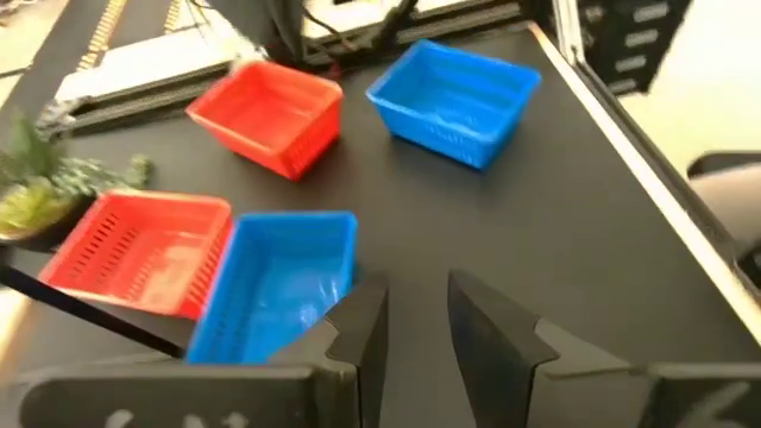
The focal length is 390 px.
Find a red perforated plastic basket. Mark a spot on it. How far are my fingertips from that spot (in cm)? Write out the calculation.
Where the fingertips would meet: pixel (419, 284), depth ~ 11.0 cm
Red perforated plastic basket: pixel (136, 260), depth ~ 41.6 cm
Forward = object depth - fingertip depth = 41.6 - 11.0 = 30.6 cm
Right of the fingertips ~ -28.0 cm
Down from the fingertips ~ 2.8 cm
Distance = sqrt(forward**2 + right**2 + down**2) = sqrt(30.6**2 + (-28.0)**2 + 2.8**2) = 41.6 cm
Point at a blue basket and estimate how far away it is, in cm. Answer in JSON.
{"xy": [450, 95], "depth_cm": 48.1}
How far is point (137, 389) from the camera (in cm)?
3.5
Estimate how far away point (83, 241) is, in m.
0.378
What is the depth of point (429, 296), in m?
0.343
